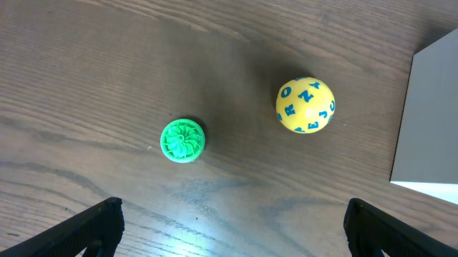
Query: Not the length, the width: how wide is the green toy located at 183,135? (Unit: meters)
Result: Approximately 0.051 m.
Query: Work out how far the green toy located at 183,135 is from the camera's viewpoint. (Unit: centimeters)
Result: Roughly 26.9 cm from the viewpoint.
